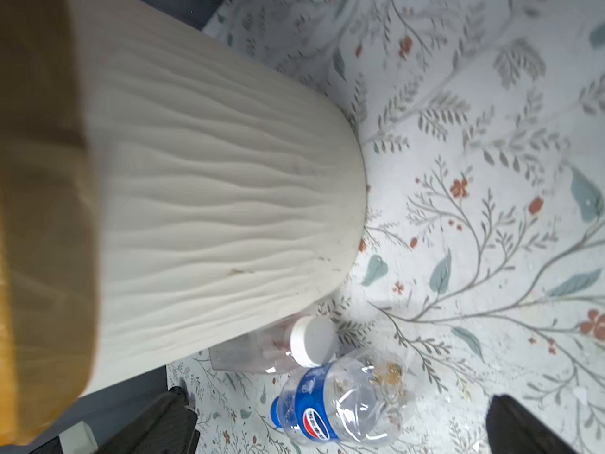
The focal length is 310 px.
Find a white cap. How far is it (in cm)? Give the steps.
Location: (313, 334)
Edges: (289, 341), (338, 341)
Size in the image = 338 - 289 = 49 px
True size ~ 4.5 cm
Distance from the camera = focal length * true size / size in the image = 310 * 4.5 / 49 = 28.5 cm
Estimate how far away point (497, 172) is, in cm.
20.0
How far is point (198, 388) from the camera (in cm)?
53.0
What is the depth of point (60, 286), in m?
0.119
